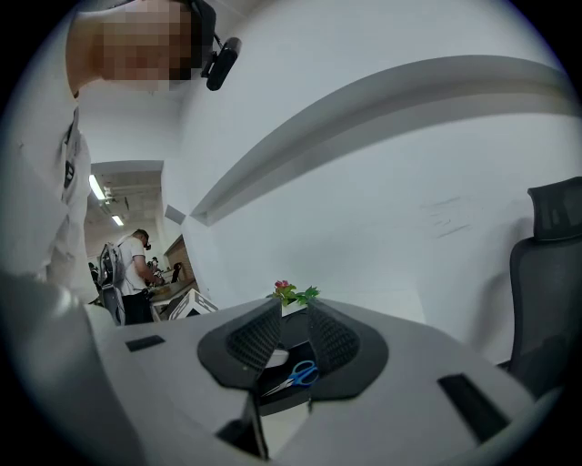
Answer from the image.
Measured from the camera, pixel [202, 207] is 1.02 m away.
Measured from the camera, pixel [272, 168] is 0.66 m away.
Measured from the camera, pixel [335, 106] is 0.37 m away.
Measured from the camera, pixel [231, 263] is 1.08 m away.
Measured from the camera, pixel [186, 172] is 1.00 m away.
